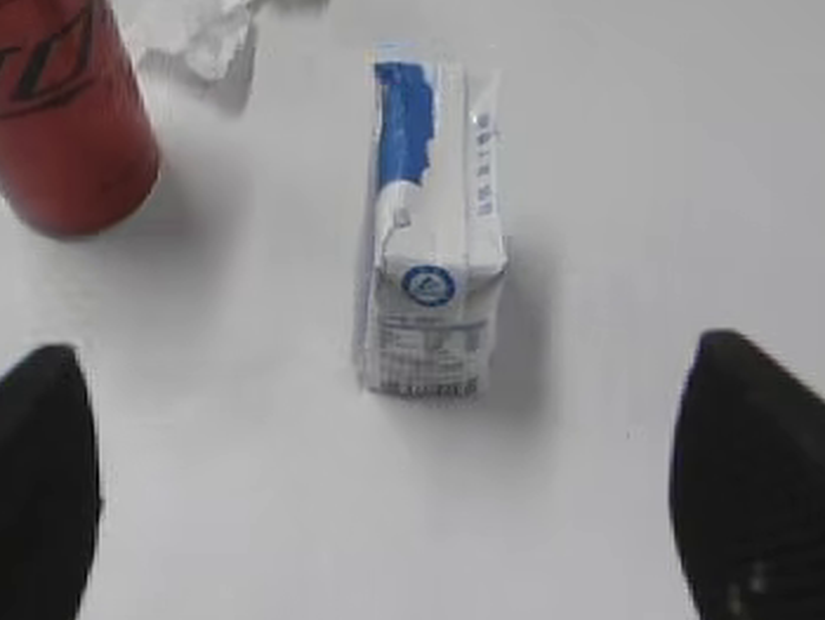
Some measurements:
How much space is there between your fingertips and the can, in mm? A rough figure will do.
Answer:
203 mm
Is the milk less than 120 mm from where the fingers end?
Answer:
no
